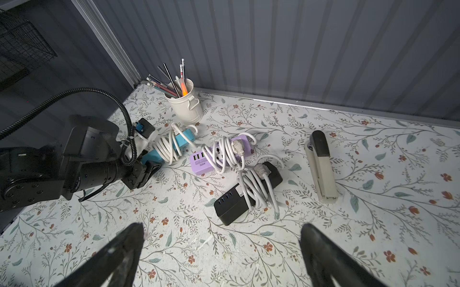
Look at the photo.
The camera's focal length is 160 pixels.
To line the blue power strip located at x=152, y=157 up horizontally with the black power strip located at x=230, y=206 in the image, which way should it slide, left or right? right
If a zoomed-in crop is centered on the stapler and I want it on the purple power strip located at x=202, y=166 instead, which way do I slide the crop, left or right? left
Seen from the camera, to align the gripper with the purple power strip located at x=202, y=166, should I move the purple power strip located at x=202, y=166 right or left? right
In a pixel editor, which arrow, left or right, would you hold to drag a marker placed on the stapler over to the blue power strip located at x=152, y=157? left
